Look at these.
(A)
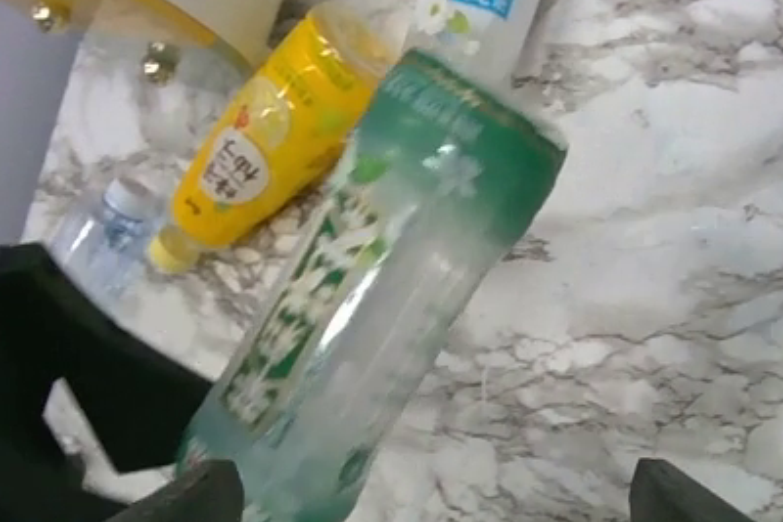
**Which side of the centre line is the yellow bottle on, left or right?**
Left.

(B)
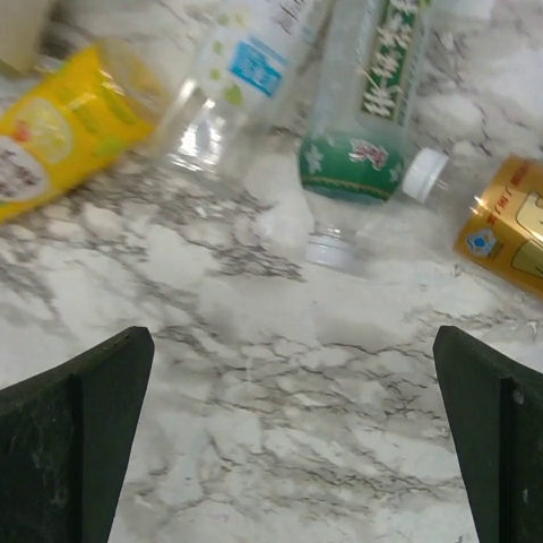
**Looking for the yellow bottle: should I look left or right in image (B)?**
Left.

